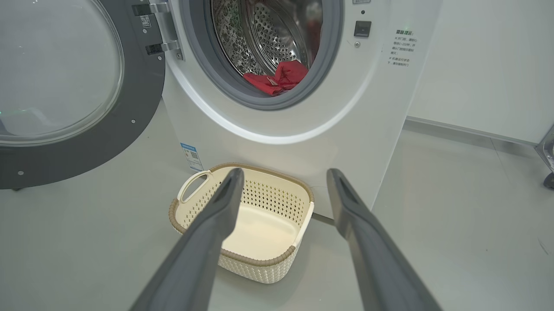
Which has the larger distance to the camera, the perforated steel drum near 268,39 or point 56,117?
The perforated steel drum near 268,39.
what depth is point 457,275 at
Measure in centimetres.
Around 43.4 cm.
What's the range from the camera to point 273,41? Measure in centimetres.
Around 68.0 cm.
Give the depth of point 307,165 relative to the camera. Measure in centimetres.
Around 45.4 cm.
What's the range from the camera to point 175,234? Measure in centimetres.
Around 52.2 cm.
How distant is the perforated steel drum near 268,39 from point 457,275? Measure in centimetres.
Around 78.6 cm.
